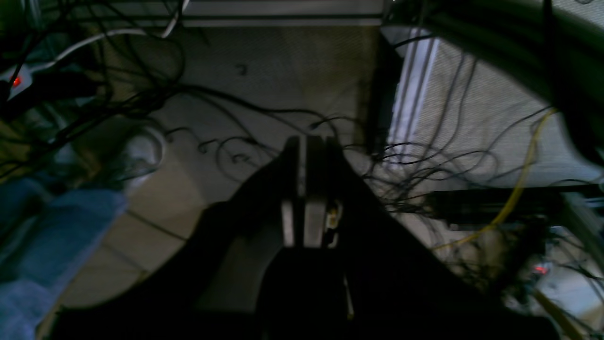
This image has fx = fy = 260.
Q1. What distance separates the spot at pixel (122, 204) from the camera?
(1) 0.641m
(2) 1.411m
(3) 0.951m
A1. (1) 0.641m

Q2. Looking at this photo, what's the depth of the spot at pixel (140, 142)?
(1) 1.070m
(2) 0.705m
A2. (2) 0.705m

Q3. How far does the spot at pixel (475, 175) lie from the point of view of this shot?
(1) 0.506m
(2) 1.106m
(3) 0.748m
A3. (3) 0.748m

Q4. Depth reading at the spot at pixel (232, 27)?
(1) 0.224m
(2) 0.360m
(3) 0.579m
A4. (3) 0.579m

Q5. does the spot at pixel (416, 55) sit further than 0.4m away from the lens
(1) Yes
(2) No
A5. (1) Yes

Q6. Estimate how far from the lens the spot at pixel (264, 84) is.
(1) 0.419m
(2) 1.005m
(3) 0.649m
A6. (3) 0.649m

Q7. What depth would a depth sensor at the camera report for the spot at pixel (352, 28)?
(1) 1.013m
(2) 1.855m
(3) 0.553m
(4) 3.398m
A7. (3) 0.553m

